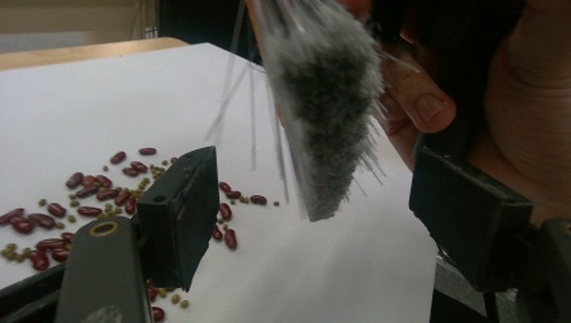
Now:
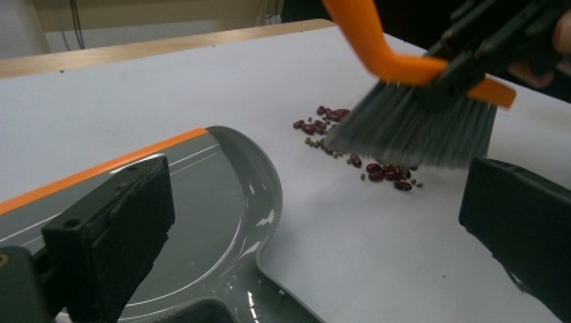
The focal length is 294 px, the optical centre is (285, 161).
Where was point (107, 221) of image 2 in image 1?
on the gripper
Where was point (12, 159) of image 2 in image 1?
out of view
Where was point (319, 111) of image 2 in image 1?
[71, 183]
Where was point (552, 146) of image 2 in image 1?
[386, 189]
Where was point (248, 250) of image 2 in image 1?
out of view
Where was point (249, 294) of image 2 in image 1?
out of view
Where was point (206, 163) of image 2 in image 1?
out of view
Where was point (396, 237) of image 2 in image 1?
out of view
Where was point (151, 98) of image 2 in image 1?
out of view
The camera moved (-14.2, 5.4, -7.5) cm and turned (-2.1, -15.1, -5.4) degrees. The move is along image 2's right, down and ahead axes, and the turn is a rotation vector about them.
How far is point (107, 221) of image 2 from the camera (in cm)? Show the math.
In image 1: it moves with the camera, so can't triangulate
Depth ≈ 6.2 cm
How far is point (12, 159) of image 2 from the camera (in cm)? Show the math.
In image 1: out of view, so can't triangulate
Depth ≈ 21.9 cm
